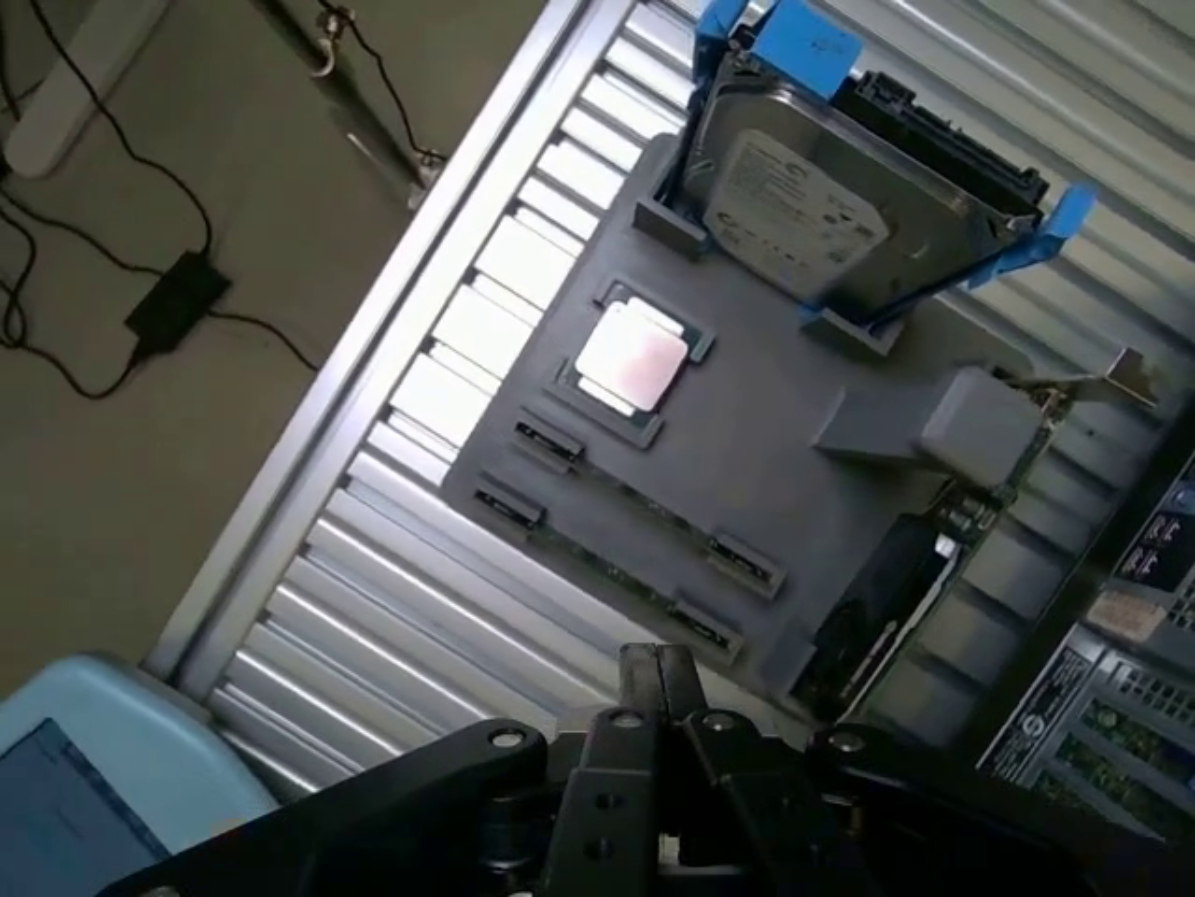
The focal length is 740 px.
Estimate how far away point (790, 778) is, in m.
0.091
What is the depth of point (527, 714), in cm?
36.8
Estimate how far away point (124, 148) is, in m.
1.206
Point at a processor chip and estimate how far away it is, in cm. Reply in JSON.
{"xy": [632, 355], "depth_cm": 33.8}
